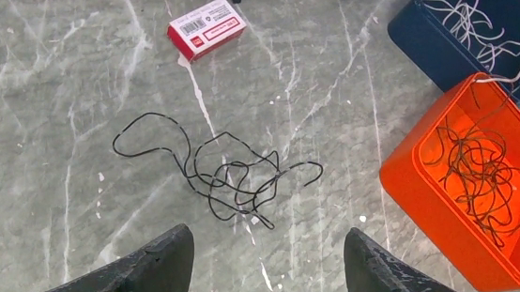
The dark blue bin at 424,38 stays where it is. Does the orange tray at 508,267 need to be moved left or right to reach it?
Left.
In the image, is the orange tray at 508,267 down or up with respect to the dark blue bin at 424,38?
Down.
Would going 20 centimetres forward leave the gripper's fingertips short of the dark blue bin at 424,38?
Yes.
